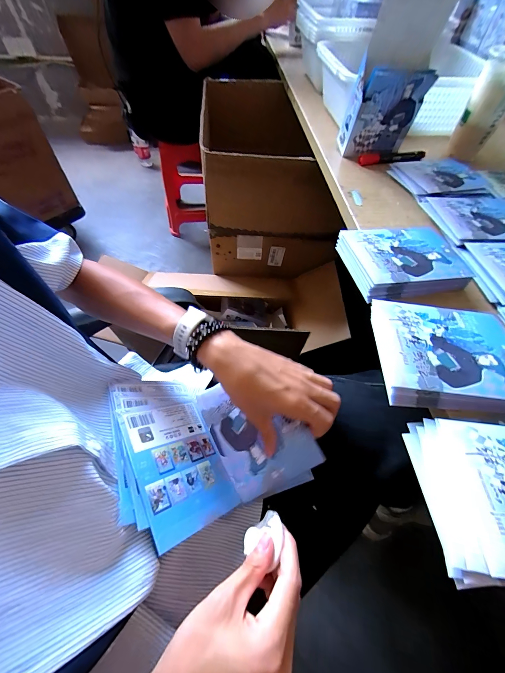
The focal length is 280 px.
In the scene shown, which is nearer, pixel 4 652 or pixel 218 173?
pixel 4 652

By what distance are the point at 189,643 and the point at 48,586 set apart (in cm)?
11.1

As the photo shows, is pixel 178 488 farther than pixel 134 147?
No

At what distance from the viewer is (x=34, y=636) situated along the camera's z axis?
0.615 ft

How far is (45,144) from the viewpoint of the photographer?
1.104 m

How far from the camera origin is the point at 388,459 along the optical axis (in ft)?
1.059

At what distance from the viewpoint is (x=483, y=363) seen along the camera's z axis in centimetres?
27.5

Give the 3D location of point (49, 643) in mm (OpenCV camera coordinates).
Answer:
(-138, 209, 189)

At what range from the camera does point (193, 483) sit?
302mm

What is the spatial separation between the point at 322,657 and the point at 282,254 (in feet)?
3.427

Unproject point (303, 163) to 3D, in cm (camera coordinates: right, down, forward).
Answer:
(11.4, -39.1, 62.8)

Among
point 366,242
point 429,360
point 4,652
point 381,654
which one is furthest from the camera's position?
point 381,654

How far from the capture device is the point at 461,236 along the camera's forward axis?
1.319ft

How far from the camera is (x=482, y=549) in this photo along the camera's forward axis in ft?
0.642

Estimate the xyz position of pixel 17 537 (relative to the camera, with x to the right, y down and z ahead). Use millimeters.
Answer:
(-170, 146, 201)

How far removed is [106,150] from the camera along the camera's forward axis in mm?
2188

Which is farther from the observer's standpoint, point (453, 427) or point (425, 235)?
point (425, 235)

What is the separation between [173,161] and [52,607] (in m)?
1.445

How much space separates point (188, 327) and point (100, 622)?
245 millimetres

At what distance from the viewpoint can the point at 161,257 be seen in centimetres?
155.4

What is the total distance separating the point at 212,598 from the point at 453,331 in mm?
329

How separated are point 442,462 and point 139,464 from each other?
281mm

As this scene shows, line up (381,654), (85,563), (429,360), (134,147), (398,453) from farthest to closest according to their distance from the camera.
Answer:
(134,147)
(381,654)
(398,453)
(429,360)
(85,563)
